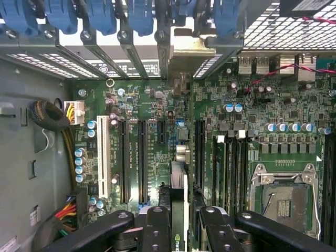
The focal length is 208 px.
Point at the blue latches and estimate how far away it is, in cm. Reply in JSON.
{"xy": [99, 16], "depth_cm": 9.7}
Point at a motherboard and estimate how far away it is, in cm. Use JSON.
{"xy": [157, 104], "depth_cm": 22.2}
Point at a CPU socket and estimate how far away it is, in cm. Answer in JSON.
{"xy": [286, 202], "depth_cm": 22.8}
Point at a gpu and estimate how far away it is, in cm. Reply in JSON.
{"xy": [178, 191], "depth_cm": 13.9}
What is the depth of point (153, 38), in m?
0.112
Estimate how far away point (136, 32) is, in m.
0.110
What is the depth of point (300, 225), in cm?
23.0
